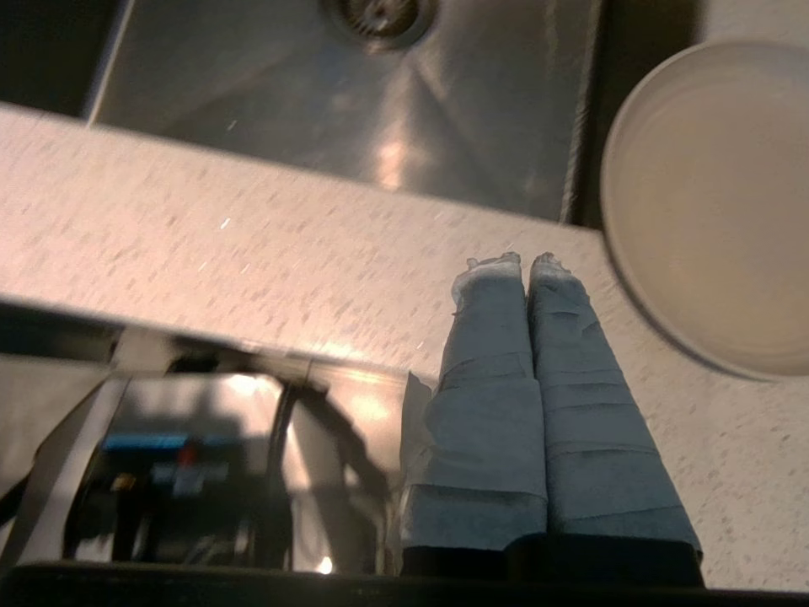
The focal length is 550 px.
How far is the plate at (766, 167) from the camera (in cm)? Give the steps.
Physical span ≈ 19.6 cm
Opposite edges: (761, 41), (776, 376)
Span in the image = √((776 - 761)² + (376 - 41)²) = 335 px
Distance = focal length × physical span / span in the image = 550 × 19.6 / 335 = 32.2 cm
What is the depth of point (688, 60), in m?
0.309
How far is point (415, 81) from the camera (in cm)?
56.8
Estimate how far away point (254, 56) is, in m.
0.555
